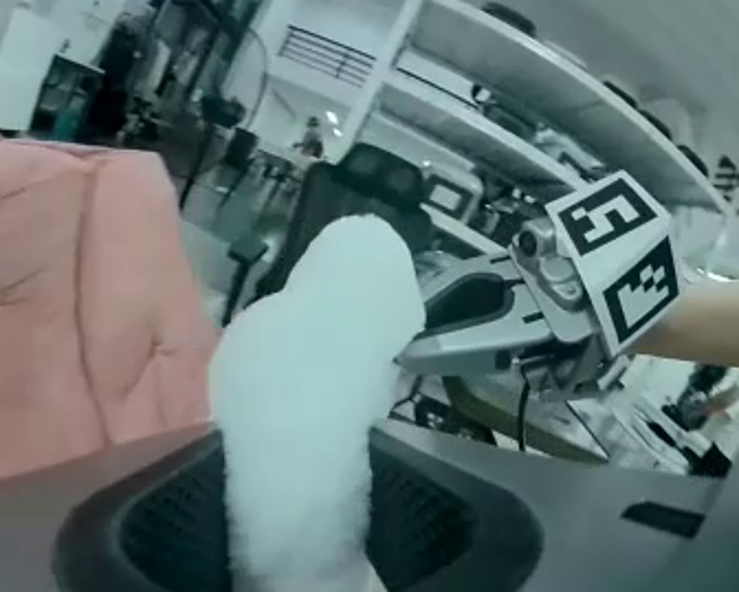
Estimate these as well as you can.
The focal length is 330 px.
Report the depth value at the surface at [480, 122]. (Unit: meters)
The depth is 1.216 meters.
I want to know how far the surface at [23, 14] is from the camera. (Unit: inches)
Roughly 42.0 inches from the viewpoint.
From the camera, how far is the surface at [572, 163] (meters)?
The surface at [572, 163] sits about 1.503 meters away.
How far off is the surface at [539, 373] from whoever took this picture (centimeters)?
Looks like 24.7 centimeters.
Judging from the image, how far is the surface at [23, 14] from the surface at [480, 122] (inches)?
roughly 129.1 inches
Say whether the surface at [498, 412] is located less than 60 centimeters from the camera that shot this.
no
